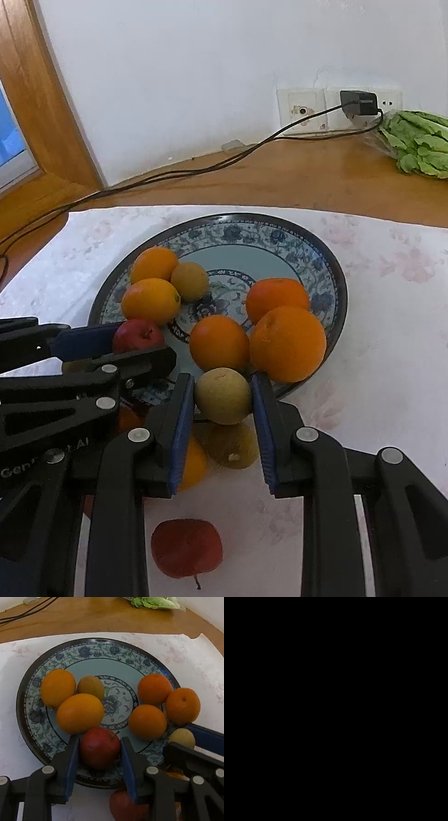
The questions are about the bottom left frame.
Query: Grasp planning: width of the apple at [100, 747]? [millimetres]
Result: 31 millimetres.
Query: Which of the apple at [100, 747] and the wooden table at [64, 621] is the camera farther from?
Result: The wooden table.
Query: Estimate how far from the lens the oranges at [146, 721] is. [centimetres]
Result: 12.3 centimetres.
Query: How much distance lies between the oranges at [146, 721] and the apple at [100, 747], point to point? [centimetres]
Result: 4.6 centimetres.
